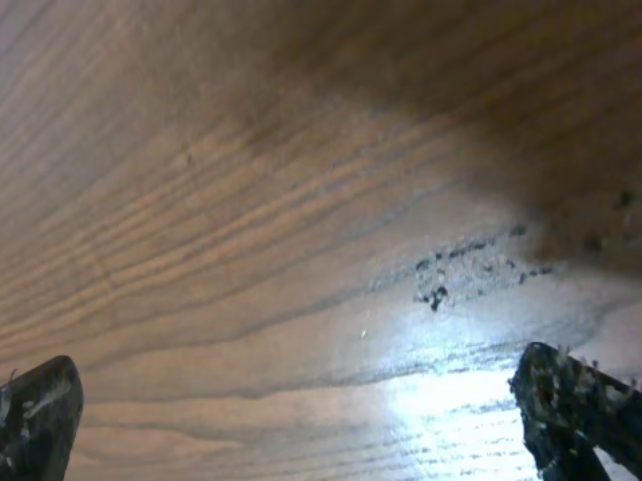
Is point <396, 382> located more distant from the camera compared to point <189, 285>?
Nope.
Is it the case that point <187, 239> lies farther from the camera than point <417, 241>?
Yep.
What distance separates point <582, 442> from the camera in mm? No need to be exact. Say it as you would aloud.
Eighty-three millimetres.
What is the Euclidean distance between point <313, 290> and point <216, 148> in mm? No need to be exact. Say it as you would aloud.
Sixty millimetres.
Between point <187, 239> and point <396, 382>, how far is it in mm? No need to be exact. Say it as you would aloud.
Ninety-three millimetres.
